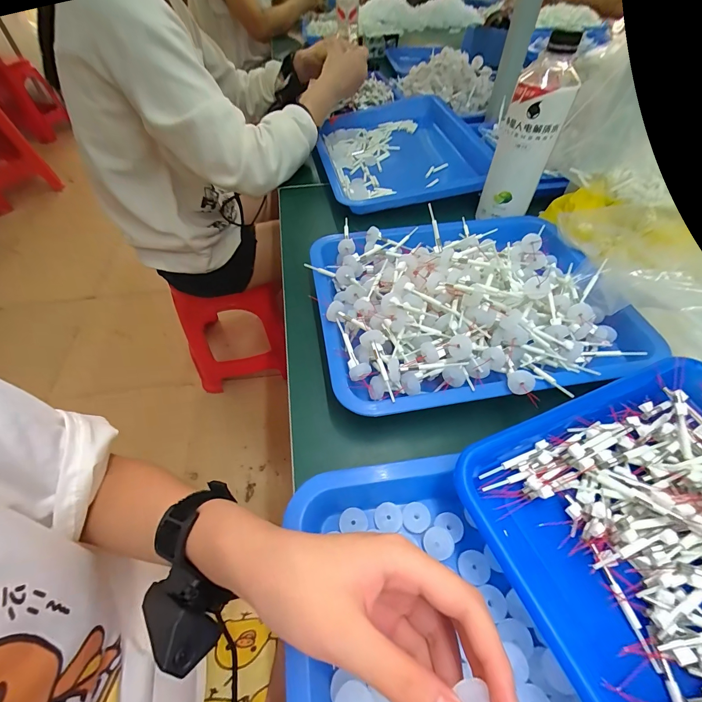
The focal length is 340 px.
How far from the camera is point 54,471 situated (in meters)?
0.256

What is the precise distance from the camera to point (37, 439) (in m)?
0.247

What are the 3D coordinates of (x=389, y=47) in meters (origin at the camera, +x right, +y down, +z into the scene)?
(0.132, -1.035, 1.171)

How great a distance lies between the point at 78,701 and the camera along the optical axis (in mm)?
241

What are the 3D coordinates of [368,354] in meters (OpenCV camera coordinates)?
(0.016, 0.003, 0.329)

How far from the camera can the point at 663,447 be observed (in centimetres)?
24.8

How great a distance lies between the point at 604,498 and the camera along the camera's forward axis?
230 millimetres

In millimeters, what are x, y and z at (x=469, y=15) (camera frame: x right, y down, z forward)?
(490, -1393, 1426)

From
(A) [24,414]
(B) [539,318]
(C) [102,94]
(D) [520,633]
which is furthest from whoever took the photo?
(C) [102,94]

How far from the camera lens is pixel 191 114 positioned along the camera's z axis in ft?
1.496

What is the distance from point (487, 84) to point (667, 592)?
88.2 centimetres

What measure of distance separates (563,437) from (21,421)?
395mm

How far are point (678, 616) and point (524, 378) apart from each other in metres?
0.164

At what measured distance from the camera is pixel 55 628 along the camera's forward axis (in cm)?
22.7

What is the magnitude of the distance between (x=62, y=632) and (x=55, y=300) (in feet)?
5.491

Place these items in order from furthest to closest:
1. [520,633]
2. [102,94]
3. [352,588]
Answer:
[102,94]
[520,633]
[352,588]

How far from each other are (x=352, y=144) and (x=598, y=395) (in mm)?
630

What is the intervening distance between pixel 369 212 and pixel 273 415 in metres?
0.844

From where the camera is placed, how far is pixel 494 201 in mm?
477

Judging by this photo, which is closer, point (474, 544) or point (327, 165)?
point (474, 544)

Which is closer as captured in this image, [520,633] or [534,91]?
[520,633]

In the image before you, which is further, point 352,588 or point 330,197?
point 330,197

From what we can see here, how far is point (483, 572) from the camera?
0.239m
